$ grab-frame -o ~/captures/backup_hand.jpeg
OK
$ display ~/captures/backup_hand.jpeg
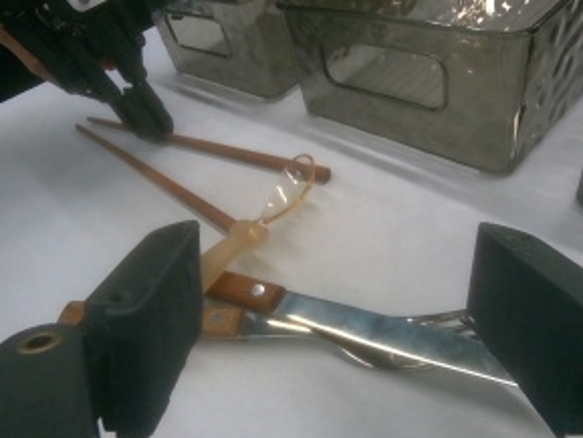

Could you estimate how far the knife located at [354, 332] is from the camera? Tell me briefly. I'd say 172 mm.
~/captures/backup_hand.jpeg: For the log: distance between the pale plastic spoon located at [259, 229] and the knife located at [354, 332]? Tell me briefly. About 69 mm, straight-line.
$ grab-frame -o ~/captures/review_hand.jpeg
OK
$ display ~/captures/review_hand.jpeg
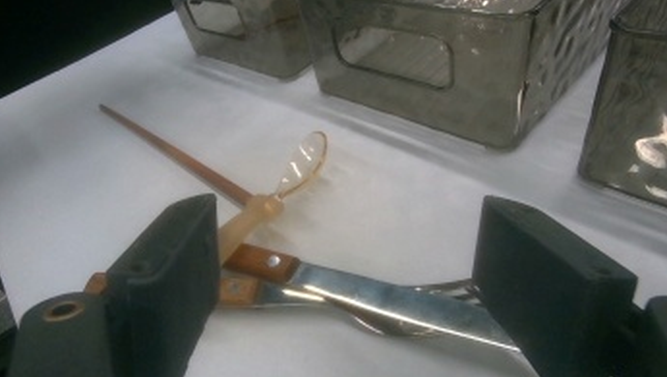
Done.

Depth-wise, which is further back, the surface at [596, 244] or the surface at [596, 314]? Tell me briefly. The surface at [596, 244].
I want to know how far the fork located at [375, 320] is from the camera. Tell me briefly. Around 172 mm.
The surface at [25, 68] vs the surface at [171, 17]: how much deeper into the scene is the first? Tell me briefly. Just about 357 mm.
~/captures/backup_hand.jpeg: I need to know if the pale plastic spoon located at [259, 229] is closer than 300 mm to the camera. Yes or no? yes
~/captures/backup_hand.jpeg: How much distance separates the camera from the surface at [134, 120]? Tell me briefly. Maybe 315 mm.
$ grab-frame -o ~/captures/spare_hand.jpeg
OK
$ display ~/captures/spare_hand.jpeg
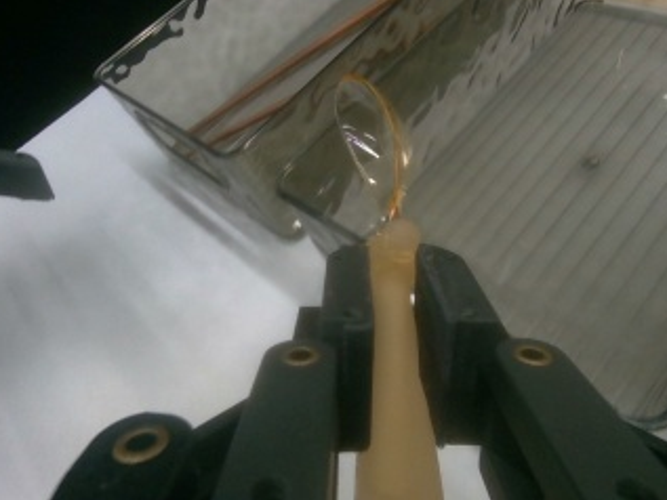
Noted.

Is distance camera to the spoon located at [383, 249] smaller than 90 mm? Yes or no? no
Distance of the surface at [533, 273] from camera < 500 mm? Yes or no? yes
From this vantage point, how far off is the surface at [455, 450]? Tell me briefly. Roughly 186 mm.
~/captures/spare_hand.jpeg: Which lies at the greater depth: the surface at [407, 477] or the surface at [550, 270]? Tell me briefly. Looks like the surface at [550, 270].
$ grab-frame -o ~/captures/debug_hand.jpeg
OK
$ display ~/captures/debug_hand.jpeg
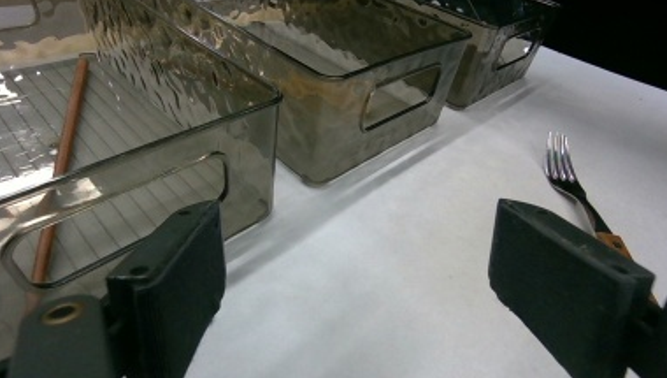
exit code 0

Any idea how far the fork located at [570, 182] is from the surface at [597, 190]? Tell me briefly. roughly 27 mm
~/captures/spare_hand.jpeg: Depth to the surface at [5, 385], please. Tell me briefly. It's 277 mm away.
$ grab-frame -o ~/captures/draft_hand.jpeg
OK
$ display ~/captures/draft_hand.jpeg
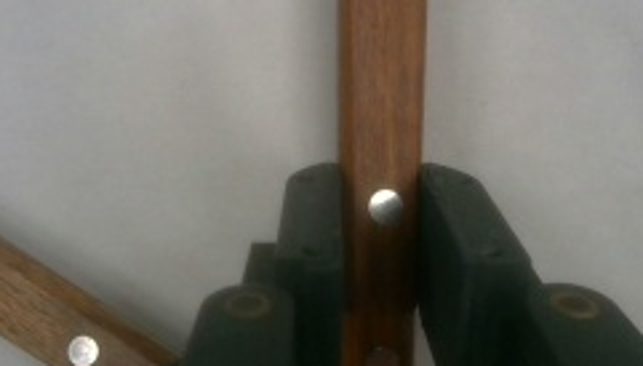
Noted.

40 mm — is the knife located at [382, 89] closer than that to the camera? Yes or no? no
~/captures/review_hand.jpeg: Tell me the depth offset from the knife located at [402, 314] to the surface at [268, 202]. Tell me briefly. Around 44 mm deeper.
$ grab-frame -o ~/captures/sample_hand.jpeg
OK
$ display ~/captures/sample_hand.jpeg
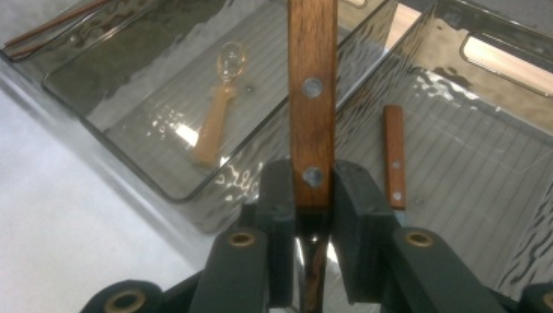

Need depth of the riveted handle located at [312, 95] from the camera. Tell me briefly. Estimated at 84 mm.
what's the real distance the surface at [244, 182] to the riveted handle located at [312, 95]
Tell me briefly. About 163 mm apart.
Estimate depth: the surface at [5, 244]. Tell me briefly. It's roughly 260 mm from the lens.
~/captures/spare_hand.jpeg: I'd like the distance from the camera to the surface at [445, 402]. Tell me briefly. Roughly 76 mm from the viewpoint.
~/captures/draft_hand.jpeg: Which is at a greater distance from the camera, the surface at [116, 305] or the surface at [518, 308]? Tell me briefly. The surface at [116, 305] is deeper.
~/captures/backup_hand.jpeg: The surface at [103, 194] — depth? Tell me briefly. The camera is 303 mm from the surface at [103, 194].
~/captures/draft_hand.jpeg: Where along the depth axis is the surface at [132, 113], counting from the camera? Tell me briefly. 126 mm, roughly.
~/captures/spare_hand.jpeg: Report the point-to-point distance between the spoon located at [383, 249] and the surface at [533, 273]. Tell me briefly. I'd say 124 mm.
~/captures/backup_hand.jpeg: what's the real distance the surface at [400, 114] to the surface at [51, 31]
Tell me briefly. Estimated: 214 mm.
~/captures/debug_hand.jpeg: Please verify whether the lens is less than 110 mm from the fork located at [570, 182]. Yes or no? no
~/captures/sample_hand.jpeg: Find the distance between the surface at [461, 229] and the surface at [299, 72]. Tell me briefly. Somewhere around 225 mm.
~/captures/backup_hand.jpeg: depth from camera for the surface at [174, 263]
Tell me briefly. Somewhere near 80 mm.
